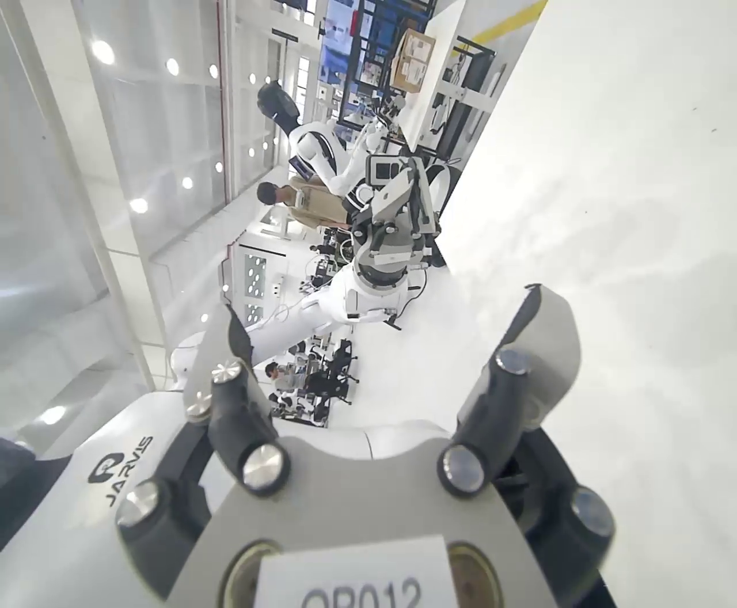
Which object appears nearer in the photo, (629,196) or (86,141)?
(629,196)

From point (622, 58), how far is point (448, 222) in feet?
1.08

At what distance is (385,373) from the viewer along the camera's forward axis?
286.2cm

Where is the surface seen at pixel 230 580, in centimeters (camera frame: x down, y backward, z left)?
(5.3, -4.6, 2.6)

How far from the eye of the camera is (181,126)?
4600 millimetres

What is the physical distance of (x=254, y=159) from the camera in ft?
19.32

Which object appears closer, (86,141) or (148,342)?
(86,141)

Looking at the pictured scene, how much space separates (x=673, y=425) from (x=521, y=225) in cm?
25.4

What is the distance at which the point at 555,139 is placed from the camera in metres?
0.33

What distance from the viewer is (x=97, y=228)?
4101mm

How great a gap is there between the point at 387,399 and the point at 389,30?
472.6 cm

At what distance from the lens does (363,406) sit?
3.38 metres

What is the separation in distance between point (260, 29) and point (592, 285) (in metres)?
6.95

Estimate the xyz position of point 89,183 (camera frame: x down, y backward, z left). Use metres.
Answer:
(-1.624, -3.813, 4.270)

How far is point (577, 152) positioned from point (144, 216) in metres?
6.10

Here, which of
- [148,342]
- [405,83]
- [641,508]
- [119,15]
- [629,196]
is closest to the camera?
[641,508]

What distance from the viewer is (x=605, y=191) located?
0.25m

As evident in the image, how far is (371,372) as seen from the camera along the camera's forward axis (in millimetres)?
3378

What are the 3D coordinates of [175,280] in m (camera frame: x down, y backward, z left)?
(-0.217, -5.125, 3.966)

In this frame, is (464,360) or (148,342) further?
(148,342)

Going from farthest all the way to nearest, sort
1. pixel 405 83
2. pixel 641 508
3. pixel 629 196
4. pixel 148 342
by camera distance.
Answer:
pixel 148 342, pixel 405 83, pixel 629 196, pixel 641 508

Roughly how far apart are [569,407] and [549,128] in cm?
34.0

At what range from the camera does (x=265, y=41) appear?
15.872 feet
